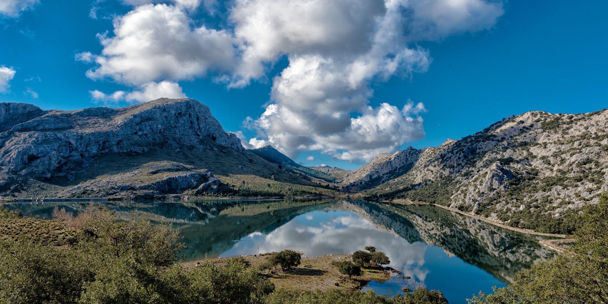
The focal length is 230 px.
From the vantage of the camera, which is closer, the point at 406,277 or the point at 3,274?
the point at 3,274

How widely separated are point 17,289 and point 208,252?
56.6 m

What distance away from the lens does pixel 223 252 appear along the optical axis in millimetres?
70438

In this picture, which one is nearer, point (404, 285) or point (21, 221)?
point (404, 285)

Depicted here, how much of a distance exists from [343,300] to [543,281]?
19.8 metres

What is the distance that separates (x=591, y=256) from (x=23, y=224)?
110 m

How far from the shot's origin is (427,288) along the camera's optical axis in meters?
50.1

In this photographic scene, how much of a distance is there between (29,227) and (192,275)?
227 feet

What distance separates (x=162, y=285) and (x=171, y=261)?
51.9 feet

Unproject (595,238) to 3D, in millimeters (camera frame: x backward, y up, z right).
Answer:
(-27516, -10219, 34229)

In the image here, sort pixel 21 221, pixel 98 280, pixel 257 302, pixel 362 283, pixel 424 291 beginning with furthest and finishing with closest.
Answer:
pixel 21 221
pixel 362 283
pixel 424 291
pixel 257 302
pixel 98 280

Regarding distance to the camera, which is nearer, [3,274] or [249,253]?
[3,274]

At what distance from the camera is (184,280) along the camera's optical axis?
66.2 ft

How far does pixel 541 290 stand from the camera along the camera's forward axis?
2280 cm

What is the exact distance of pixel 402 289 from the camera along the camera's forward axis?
156 ft

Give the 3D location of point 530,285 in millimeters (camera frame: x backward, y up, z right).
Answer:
(-23812, -13611, 23083)

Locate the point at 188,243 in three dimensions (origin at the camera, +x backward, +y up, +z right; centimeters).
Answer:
(-7631, -2999, -3774)

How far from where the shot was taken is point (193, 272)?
2253 cm

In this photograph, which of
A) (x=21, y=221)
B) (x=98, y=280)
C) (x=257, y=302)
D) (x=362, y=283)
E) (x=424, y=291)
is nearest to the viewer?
(x=98, y=280)

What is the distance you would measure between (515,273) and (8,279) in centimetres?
8854

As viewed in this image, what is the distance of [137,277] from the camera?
18453mm

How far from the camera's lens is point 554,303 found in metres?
19.5

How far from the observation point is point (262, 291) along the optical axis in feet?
124
